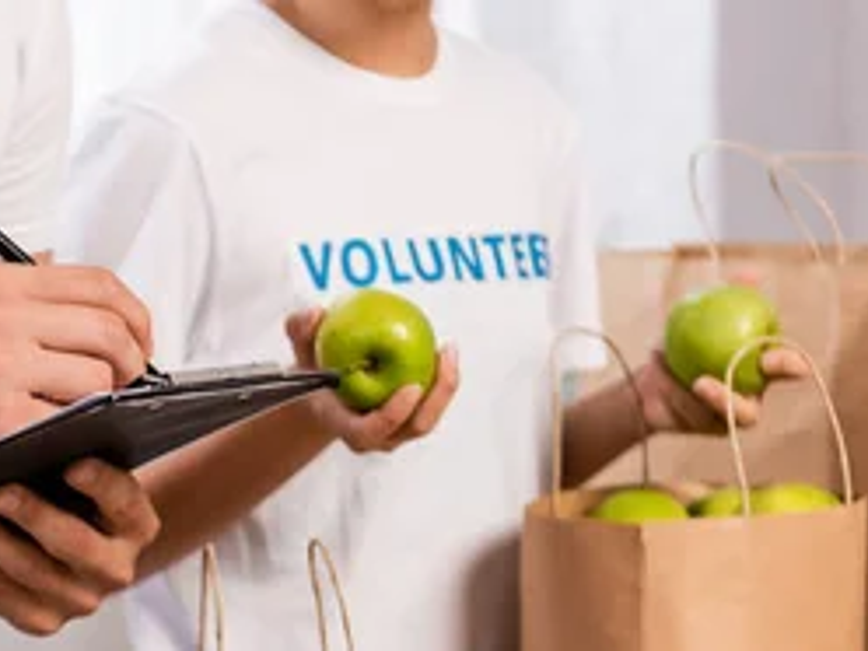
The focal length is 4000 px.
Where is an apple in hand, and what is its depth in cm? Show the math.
Pixel: (376, 348)
Opposite edges: (316, 330), (435, 362)
Size in the image = sqrt((435 - 316)**2 + (362 - 330)**2) = 123 px
True size ~ 6.7 cm
Depth = focal length * true size / size in the image = 4000 * 6.7 / 123 = 217.9 cm
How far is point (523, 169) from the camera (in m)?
2.492
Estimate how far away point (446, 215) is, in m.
2.424
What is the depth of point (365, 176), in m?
2.399
